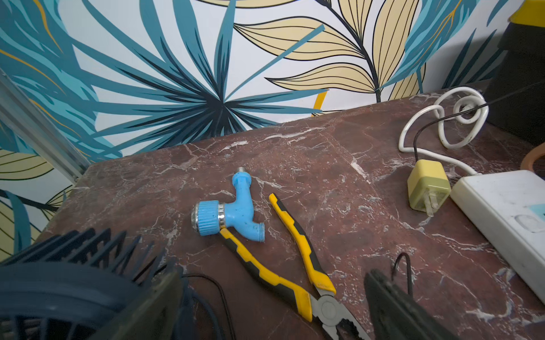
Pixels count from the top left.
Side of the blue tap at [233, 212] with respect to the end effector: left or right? Left for the blue tap at [233, 212].
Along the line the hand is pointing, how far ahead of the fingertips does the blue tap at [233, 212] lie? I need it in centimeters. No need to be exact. Close to 12 centimeters.
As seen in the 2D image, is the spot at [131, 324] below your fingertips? Yes.
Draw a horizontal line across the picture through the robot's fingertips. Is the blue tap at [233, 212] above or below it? In the picture, the blue tap at [233, 212] is above the robot's fingertips.
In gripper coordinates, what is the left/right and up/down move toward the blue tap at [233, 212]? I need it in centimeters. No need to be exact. Go 4 centimeters to the left and 6 centimeters down.
